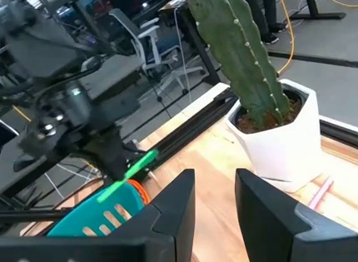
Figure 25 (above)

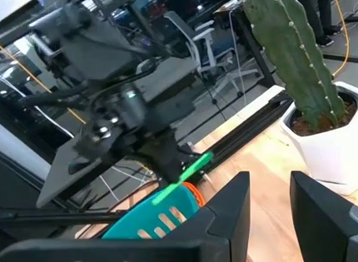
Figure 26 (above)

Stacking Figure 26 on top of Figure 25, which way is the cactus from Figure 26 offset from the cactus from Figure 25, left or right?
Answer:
Right
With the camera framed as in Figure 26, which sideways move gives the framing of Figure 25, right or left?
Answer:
Right
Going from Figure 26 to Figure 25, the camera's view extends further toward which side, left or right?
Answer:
Right
